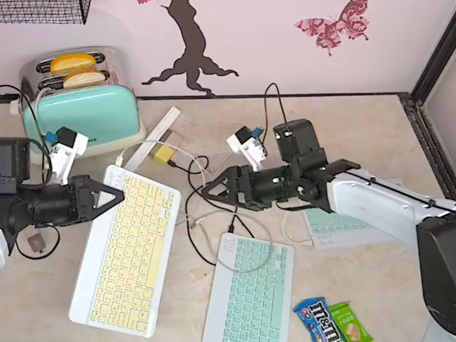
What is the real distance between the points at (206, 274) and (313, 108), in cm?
54.1
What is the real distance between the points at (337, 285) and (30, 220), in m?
0.60
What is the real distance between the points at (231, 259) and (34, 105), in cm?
50.9
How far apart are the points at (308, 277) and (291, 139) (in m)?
0.32
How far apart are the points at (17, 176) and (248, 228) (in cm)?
52.4
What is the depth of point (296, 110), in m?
1.21
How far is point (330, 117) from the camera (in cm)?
119.5
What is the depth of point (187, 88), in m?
1.26
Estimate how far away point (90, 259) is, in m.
0.72
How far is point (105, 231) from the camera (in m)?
0.74
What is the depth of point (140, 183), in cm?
79.4
